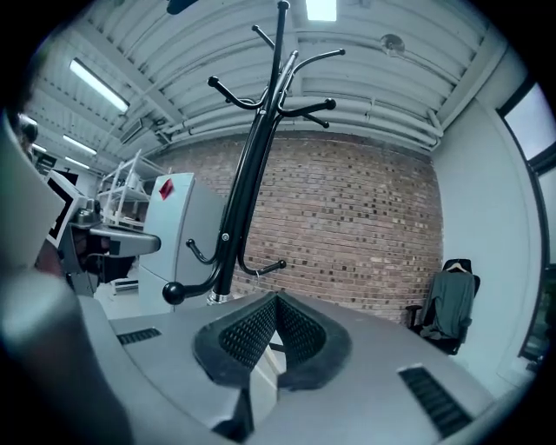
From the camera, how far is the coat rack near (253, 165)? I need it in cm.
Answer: Depth: 21.7 centimetres.
